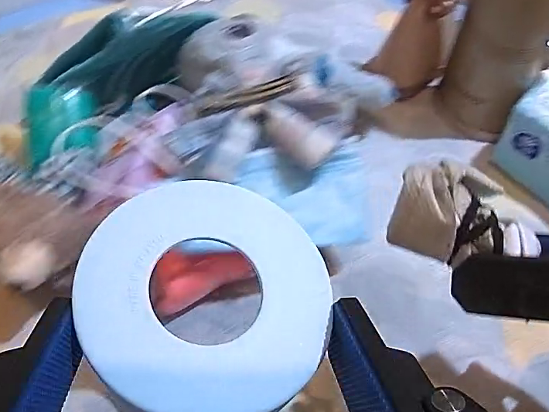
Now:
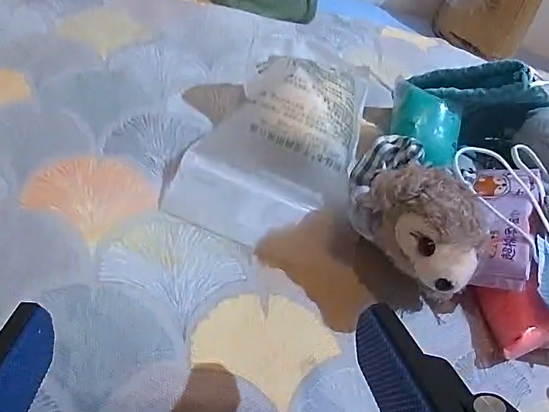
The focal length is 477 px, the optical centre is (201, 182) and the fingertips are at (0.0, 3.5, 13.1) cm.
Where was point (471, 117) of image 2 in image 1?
[105, 82]
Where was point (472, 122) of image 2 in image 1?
[112, 85]
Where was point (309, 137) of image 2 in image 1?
out of view
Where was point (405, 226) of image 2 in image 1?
out of view
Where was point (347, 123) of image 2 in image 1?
out of view
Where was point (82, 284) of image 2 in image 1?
out of view
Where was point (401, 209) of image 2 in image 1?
out of view
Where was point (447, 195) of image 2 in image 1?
out of view
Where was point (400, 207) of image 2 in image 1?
out of view
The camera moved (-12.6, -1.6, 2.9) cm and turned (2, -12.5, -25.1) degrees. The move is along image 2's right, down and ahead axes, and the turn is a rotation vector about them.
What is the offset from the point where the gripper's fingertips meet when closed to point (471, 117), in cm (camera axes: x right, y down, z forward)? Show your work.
Same point in image 1: (105, 82)
Lens distortion: too large to triangulate
Estimated depth ≈ 25.3 cm
Right of the camera ≈ 16.3 cm
Down from the camera ≈ -3.9 cm
From the fingertips = (right, down, depth) − fingertips = (16.3, -3.9, 25.3) − (0.0, 3.5, 13.1) = (16.3, -7.4, 12.2) cm
Between the fingers? no
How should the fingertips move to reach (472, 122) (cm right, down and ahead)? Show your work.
Same point in image 1: (112, 85)
Lens distortion: too large to triangulate
Estimated depth ≈ 26.0 cm
Right of the camera ≈ 16.8 cm
Down from the camera ≈ -3.7 cm
From the fingertips = (right, down, depth) − fingertips = (16.8, -3.7, 26.0) − (0.0, 3.5, 13.1) = (16.8, -7.2, 12.9) cm
Between the fingers? no
